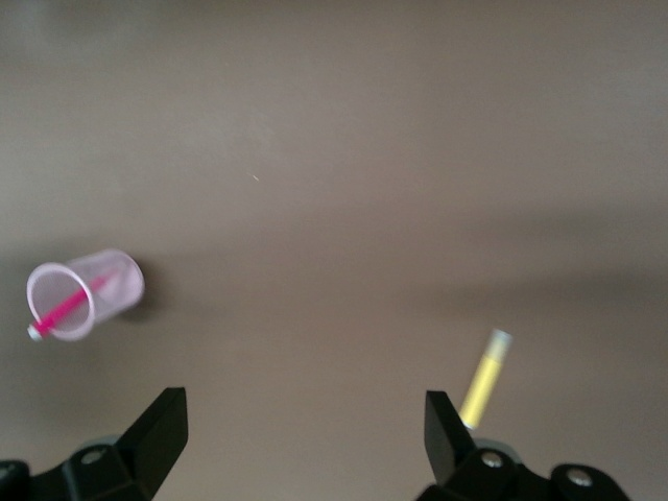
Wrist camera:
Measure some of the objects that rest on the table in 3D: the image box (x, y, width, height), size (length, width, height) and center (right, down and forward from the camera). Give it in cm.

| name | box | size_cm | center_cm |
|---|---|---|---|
| clear plastic cup | [27, 249, 117, 92] | [10.2, 9.1, 10.5] | [-31.6, 5.3, 52.0] |

